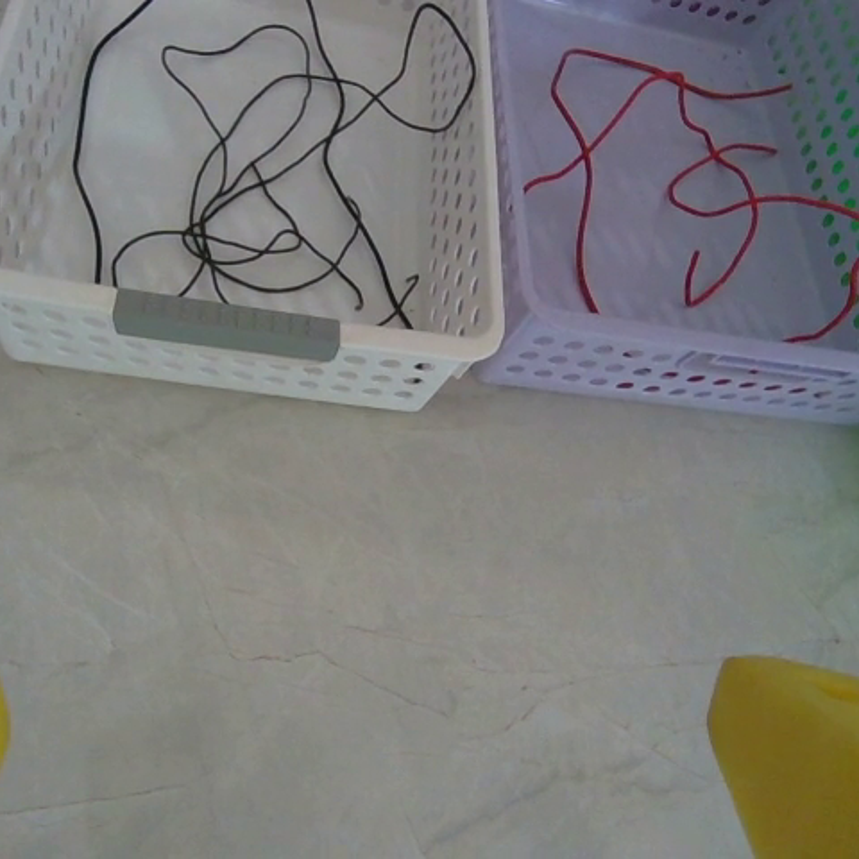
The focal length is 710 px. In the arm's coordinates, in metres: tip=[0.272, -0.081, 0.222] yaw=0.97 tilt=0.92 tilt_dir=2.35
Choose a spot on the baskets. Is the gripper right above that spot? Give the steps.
Baskets: pixel (407, 367)
Where the gripper would land: (227, 743)
Offset right in the image ≈ 0.059 m
Offset up in the image ≈ 0.140 m
Image right, in the arm's axes = (cos(yaw), sin(yaw)) = (cos(0.97), sin(0.97)) = (0.565, 0.825)
Image up, in the arm's axes = (-sin(yaw), cos(yaw)) = (-0.825, 0.565)
Move = offset right × image right + offset up × image up = 0.059 × (0.565, 0.825) + 0.140 × (-0.825, 0.565) = (-0.082, 0.128) m
Target = tip + move = (0.272, -0.081) + (-0.082, 0.128) = (0.190, 0.047) m
Distance to move = √((-0.082)² + 0.128²) = 0.152 m
Lined up (within 0.02 m)? 0.152 ≥ 0.02, so no
